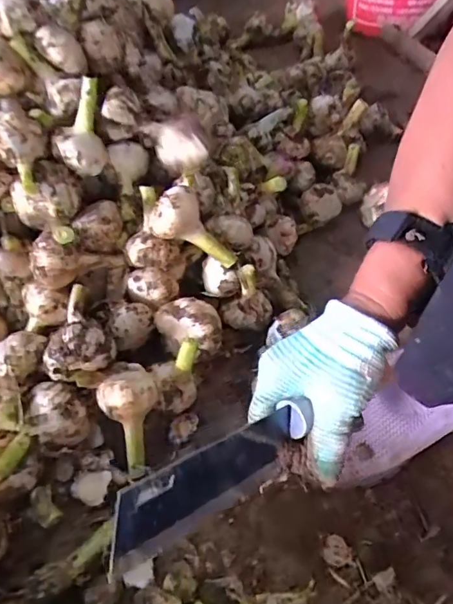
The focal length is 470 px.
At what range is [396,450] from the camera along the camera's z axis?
1.240 ft

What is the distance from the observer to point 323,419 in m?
0.285

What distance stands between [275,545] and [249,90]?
0.561 metres

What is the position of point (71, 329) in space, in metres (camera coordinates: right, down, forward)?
(-0.131, 0.023, 0.391)

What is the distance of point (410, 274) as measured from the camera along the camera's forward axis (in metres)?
0.292

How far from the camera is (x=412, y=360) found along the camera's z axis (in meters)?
0.261

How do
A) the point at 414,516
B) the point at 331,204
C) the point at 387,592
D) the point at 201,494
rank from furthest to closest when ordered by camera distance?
the point at 331,204
the point at 414,516
the point at 387,592
the point at 201,494

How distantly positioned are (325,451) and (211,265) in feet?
0.770

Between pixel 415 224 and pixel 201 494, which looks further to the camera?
pixel 415 224

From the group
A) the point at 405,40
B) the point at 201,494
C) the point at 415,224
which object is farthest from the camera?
the point at 405,40

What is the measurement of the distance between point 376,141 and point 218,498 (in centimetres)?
64.3

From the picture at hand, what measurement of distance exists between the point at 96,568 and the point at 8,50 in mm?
451

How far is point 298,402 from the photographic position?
29.1 cm

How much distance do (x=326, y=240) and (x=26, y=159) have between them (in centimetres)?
35.5

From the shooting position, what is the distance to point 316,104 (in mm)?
641

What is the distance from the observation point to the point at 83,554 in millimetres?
345

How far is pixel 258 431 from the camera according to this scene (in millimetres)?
274

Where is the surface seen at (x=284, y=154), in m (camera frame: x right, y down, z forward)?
(0.076, -0.193, 0.613)

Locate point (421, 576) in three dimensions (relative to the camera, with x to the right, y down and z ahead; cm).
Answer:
(15.2, 21.4, 36.2)

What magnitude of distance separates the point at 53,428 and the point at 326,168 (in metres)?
0.474

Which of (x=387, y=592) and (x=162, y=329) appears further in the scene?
(x=162, y=329)

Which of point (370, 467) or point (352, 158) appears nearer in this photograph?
point (370, 467)

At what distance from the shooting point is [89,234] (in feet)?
1.409
